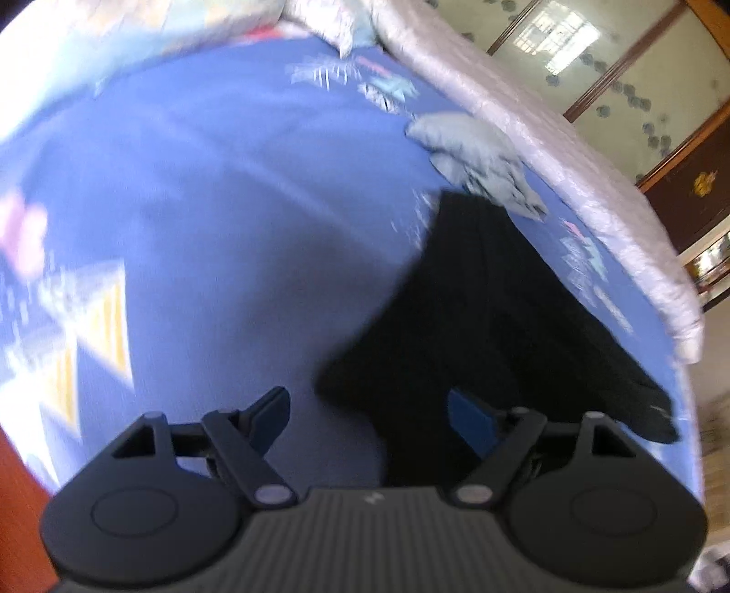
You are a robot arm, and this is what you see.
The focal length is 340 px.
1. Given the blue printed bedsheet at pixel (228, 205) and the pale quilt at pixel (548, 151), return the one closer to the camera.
the blue printed bedsheet
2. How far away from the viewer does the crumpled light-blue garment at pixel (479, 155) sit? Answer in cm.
approximately 38.5 cm
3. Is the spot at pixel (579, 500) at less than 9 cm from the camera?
yes
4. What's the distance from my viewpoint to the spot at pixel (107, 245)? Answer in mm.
approximately 171 mm
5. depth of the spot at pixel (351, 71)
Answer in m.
approximately 0.498 m
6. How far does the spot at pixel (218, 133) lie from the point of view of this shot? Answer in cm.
approximately 26.6 cm
